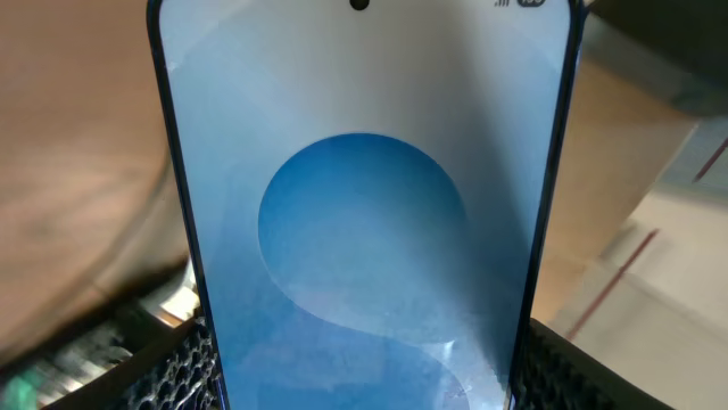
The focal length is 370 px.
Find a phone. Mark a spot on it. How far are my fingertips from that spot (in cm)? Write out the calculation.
Where the fingertips would meet: at (363, 336), depth ~ 9.5 cm
Phone: at (365, 114), depth ~ 7.2 cm
Forward = object depth - fingertip depth = 7.2 - 9.5 = -2.3 cm
Right of the fingertips ~ 0.1 cm
Down from the fingertips ~ -5.1 cm
Total distance = sqrt(forward**2 + right**2 + down**2) = sqrt((-2.3)**2 + 0.1**2 + (-5.1)**2) = 5.6 cm
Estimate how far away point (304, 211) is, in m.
0.078
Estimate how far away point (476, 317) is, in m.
0.084
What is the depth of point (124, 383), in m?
0.060
